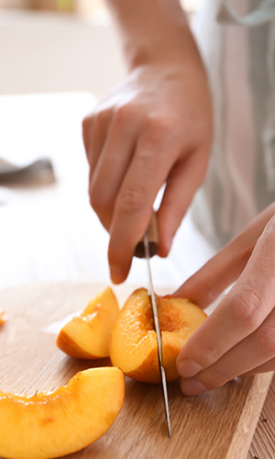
Find the depth of the knife. (Unit: mm) No need to be exact. Use a full sentence. Answer: From the viewpoint of this photo, the knife is 517 millimeters away.
Tell which is farther away: pixel [210, 393] or pixel [168, 46]. Use a full sentence. Answer: Seen from the camera, of pixel [210, 393] and pixel [168, 46] the further one is pixel [168, 46].
Give the depth of the peach slice with skin near [145, 337] relative to the camera. (Unit: mm) No need to be exact. Use a full sentence. Answer: The peach slice with skin near [145, 337] sits 459 millimeters from the camera.
Where along the depth axis is pixel [21, 324], counting from the camera (mm)? No need to be exact. Use a full sentence. Answer: Pixel [21, 324] sits 541 millimeters from the camera.
So how far away from us is pixel [44, 264] in this picture (mm)? No need to be exact. Use a full sentence. Answer: The depth of pixel [44, 264] is 670 millimeters.
I'm wondering how far the peach slice with skin near [145, 337] is from the knife near [148, 253]. (Unit: mm) No need to be exact. Use a full sentence. Answer: Measured in 3D, the distance from the knife near [148, 253] to the peach slice with skin near [145, 337] is 73 millimeters.
